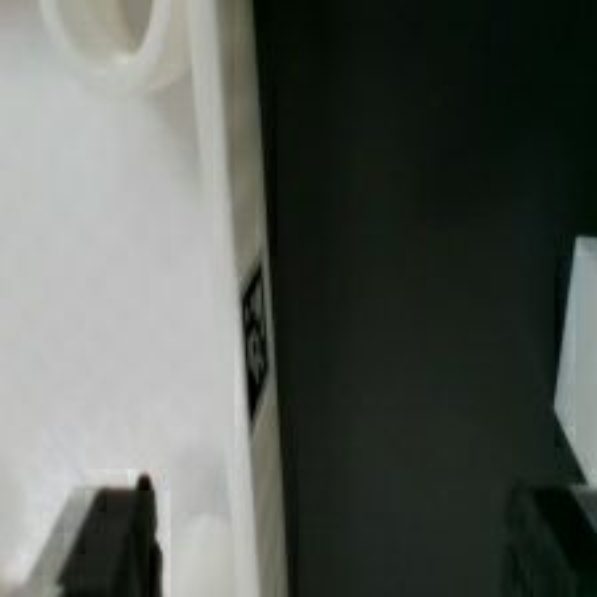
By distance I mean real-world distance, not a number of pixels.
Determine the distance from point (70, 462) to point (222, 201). 3.8 inches.
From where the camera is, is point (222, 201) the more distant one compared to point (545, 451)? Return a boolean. False
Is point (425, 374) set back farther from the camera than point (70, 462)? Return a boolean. False
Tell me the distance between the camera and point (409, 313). 5.0 inches.
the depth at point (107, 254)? 5.3 inches.
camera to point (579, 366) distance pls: 4.6 inches.
